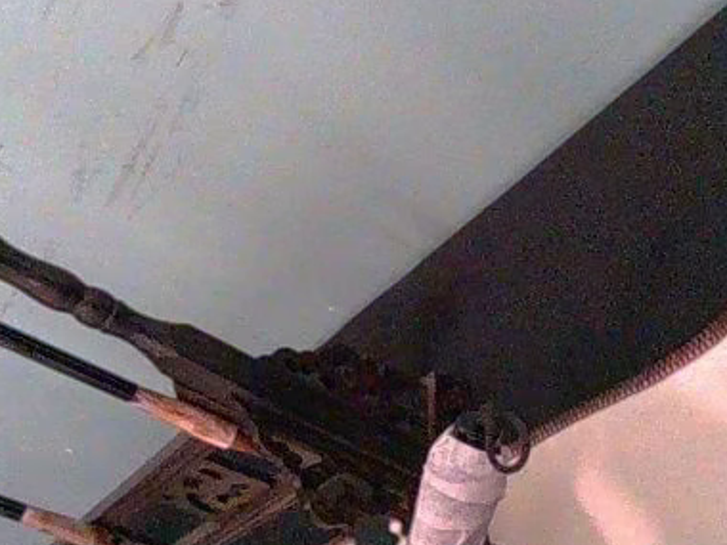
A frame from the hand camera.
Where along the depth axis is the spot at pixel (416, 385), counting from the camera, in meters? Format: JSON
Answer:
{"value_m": 0.323}
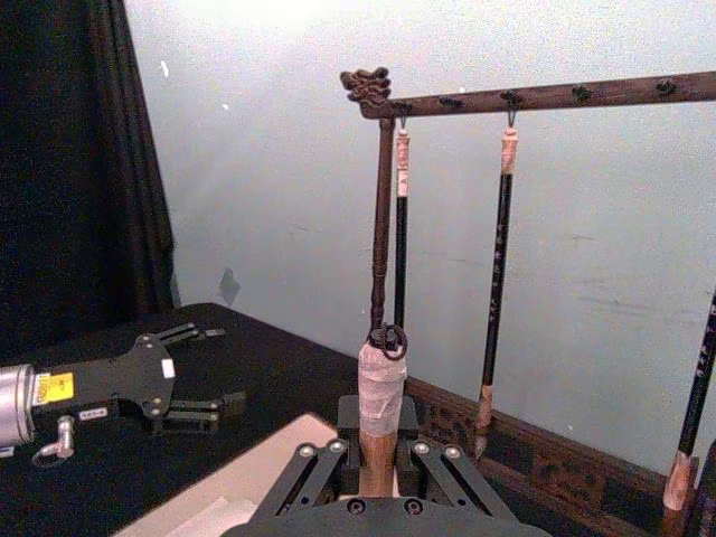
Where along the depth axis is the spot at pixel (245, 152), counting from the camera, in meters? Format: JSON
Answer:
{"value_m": 0.725}
